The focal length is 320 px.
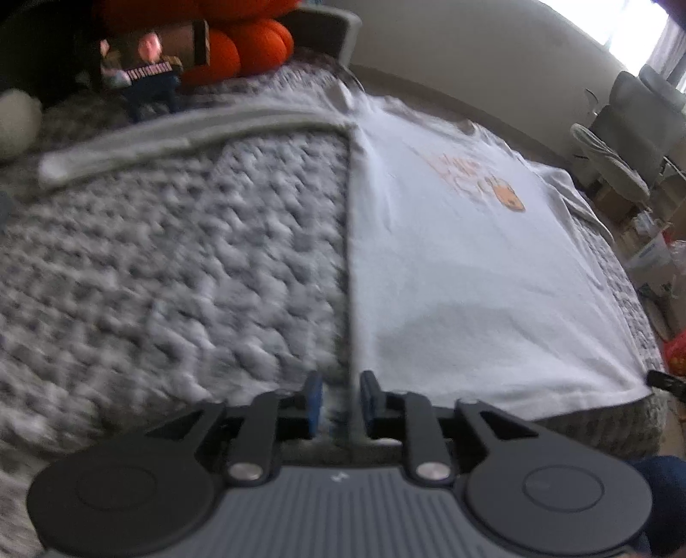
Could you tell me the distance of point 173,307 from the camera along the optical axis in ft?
0.577

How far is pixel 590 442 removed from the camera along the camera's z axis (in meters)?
0.187

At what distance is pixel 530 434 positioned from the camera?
74 millimetres

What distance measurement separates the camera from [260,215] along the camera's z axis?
0.230 metres

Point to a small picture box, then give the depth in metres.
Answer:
[146,65], 0.267 metres

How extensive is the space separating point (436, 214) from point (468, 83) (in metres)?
2.092

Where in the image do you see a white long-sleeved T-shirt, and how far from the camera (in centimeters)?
(450, 258), 25.0 centimeters

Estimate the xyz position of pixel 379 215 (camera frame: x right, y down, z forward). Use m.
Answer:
(0.033, -0.070, 0.254)

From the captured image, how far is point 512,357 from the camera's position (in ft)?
0.671

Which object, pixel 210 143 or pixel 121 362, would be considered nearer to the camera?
pixel 121 362

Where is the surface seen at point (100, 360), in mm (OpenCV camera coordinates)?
(-148, 36, 157)

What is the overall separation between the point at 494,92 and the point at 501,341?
2.239 metres

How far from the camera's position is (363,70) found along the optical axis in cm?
172.3

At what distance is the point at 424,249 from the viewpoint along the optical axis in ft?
0.811

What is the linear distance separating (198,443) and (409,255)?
20.3 cm

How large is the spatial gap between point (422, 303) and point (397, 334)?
0.109 ft

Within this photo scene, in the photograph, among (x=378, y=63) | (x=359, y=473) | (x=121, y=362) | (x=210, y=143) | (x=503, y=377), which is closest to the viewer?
(x=359, y=473)

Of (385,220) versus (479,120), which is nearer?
(385,220)

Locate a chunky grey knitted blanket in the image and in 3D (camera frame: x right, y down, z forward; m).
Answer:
(172, 258), at (-0.121, -0.032, 0.209)

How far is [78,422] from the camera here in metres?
0.129

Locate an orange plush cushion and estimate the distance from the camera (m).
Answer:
(253, 47), 0.378 m
